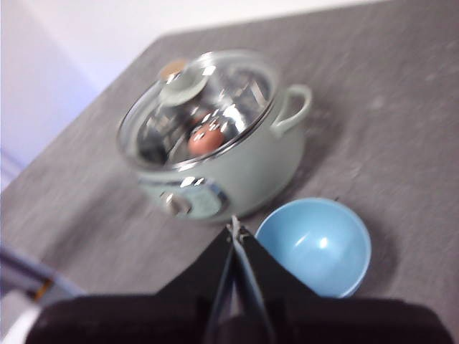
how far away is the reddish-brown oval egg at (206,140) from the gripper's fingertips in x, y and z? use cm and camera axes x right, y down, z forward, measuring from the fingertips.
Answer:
(-4.2, -7.1, 33.6)
